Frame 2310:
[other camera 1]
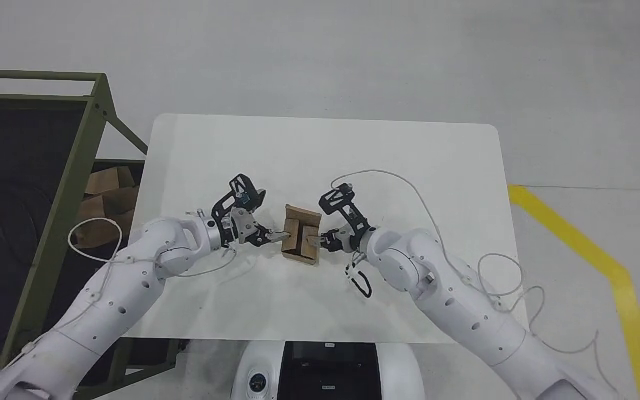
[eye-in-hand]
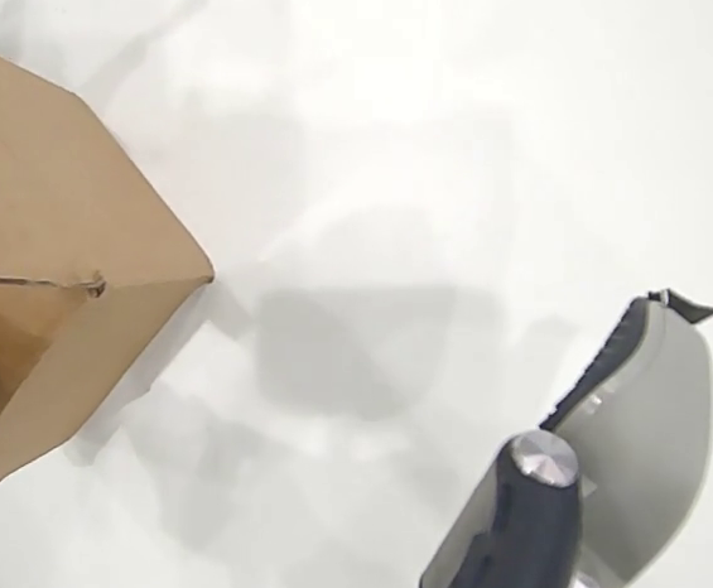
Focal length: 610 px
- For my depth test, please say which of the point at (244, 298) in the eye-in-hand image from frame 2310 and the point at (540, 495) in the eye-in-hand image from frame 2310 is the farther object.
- the point at (244, 298) in the eye-in-hand image from frame 2310
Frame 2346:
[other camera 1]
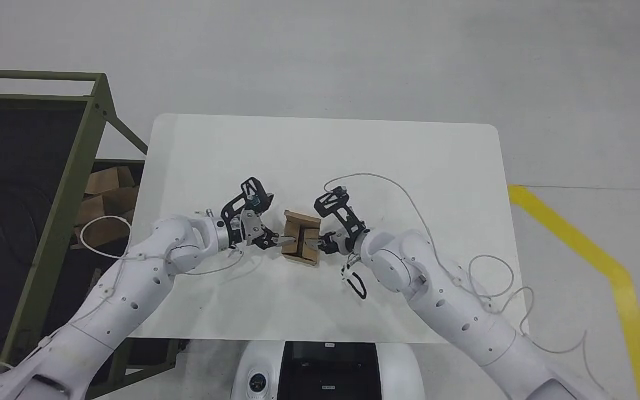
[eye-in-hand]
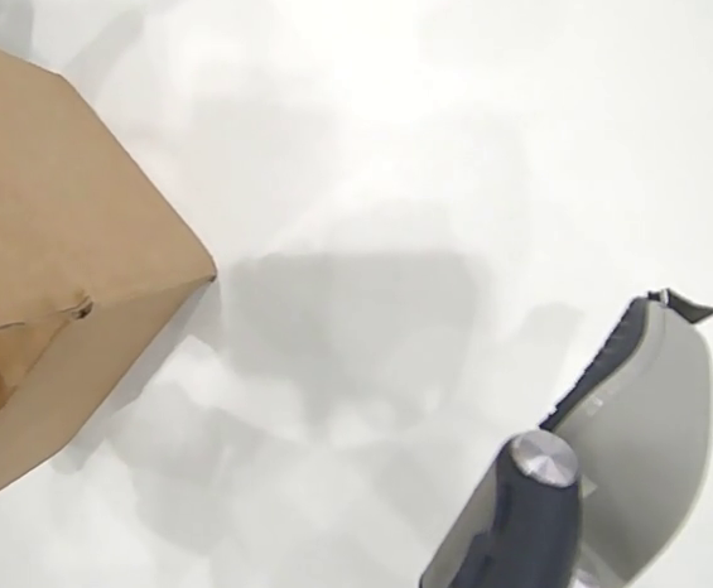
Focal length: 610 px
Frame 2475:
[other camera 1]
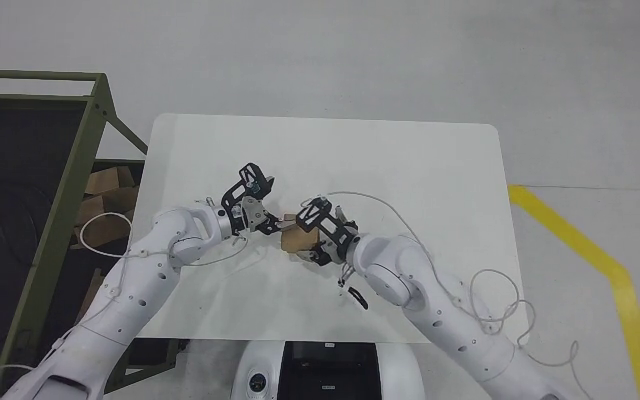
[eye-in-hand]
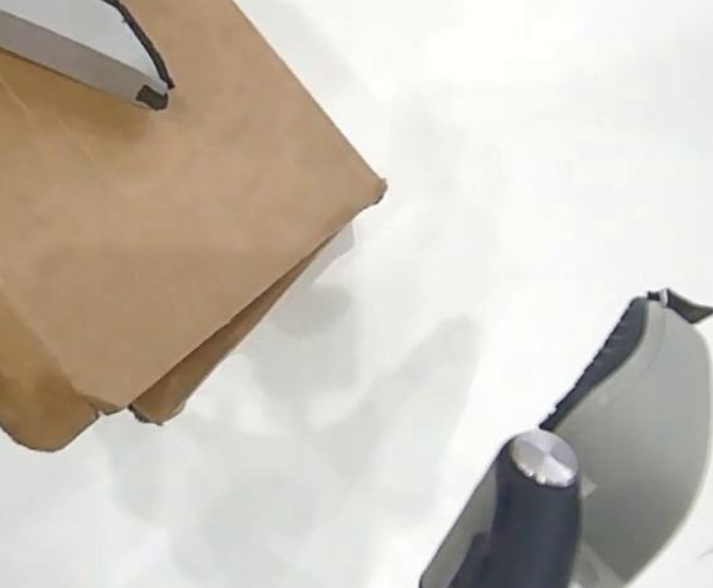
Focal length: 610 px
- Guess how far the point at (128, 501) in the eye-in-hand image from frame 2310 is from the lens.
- approx. 19.9 cm
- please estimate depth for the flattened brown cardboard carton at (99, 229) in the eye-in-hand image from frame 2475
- approx. 11.1 cm
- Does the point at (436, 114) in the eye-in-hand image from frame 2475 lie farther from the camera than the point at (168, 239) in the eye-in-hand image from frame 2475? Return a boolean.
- true
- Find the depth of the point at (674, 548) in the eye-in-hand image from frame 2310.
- approx. 18.6 cm
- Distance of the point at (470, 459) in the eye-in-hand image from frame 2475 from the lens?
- approx. 22.9 cm
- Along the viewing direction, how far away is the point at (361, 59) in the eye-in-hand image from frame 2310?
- approx. 18.5 cm
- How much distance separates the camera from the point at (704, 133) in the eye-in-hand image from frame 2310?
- approx. 17.9 cm
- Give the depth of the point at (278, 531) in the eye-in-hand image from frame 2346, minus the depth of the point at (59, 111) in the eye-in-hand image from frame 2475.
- 7.2 cm
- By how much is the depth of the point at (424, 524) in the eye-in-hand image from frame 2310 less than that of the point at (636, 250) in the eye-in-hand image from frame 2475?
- 3.8 cm
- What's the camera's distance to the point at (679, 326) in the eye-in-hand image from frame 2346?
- approx. 9.2 cm
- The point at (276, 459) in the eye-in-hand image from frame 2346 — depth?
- approx. 18.2 cm
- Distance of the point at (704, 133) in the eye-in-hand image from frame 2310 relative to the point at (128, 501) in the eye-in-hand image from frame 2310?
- approx. 20.8 cm
